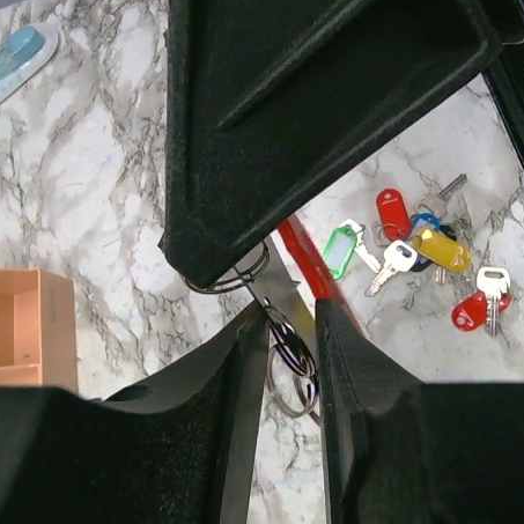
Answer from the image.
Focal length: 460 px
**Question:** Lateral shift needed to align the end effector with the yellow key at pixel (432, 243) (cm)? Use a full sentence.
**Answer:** The lateral shift required before the jaws line up with the yellow key at pixel (432, 243) is 10.2 cm right.

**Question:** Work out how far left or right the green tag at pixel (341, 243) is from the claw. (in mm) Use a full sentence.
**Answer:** The side offset from the fingertips to the green tag at pixel (341, 243) works out to 32 mm right.

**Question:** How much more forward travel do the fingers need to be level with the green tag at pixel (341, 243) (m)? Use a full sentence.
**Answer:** Projected onto the approach axis, the distance from the fingertips to the green tag at pixel (341, 243) comes to 0.169 m.

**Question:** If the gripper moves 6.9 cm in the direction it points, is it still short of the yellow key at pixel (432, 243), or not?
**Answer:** Yes

